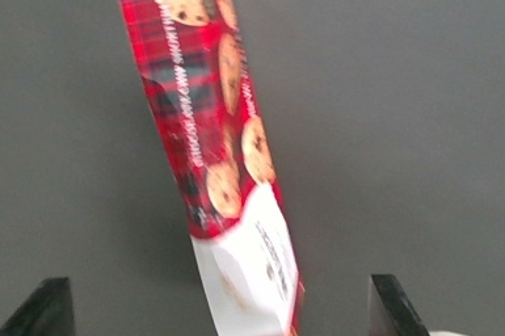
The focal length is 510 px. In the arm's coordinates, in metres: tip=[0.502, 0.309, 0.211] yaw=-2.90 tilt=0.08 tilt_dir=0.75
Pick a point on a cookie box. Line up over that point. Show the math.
Cookie box: pixel (211, 146)
Spot straight below the gripper: (253, 141)
Error right in the image ≈ -0.019 m
Error up in the image ≈ 0.011 m
Image right, in the arm's axes = (cos(yaw), sin(yaw)) = (cos(-2.90), sin(-2.90)) = (-0.971, -0.239)
Image up, in the arm's axes = (-sin(yaw), cos(yaw)) = (0.239, -0.971)
Move = error right × image right + error up × image up = -0.019 × (-0.971, -0.239) + 0.011 × (0.239, -0.971) = (0.021, -0.006) m
Target = tip + move = (0.502, 0.309) + (0.021, -0.006) = (0.523, 0.303) m
Length of the move = √(0.021² + (-0.006)²) = 0.022 m
Already lined up (within 0.02 m)? 0.022 ≥ 0.02, so no
